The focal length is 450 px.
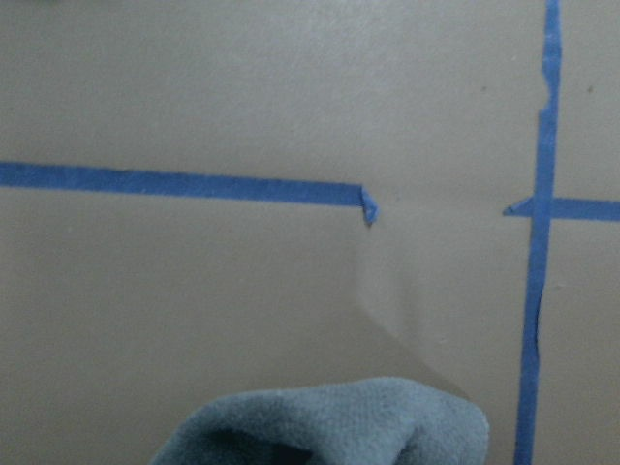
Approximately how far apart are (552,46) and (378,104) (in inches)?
3.55

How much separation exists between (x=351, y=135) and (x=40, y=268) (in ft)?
0.455

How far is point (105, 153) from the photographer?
0.591 feet

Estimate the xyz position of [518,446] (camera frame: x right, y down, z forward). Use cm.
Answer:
(9.9, 10.2, 21.2)

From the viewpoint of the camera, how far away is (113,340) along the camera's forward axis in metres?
0.183

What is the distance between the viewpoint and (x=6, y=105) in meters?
0.174

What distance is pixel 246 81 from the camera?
0.188m

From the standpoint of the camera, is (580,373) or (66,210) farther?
(580,373)

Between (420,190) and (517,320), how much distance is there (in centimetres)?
7.8

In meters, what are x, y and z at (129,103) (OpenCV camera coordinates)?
(-0.074, -0.052, 0.181)

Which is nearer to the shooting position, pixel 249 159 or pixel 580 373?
pixel 249 159

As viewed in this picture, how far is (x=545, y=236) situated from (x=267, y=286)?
133mm

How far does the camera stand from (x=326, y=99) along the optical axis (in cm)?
19.4

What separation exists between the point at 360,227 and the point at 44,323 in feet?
0.445

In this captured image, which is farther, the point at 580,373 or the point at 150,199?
the point at 580,373

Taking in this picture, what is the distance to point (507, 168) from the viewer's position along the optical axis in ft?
0.682

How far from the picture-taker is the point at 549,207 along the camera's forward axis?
0.212 meters

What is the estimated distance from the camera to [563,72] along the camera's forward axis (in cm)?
21.1

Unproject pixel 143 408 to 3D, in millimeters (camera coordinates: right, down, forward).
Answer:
(-69, 73, 185)

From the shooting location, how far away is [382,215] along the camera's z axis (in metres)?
0.199

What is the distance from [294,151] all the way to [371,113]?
0.038 metres
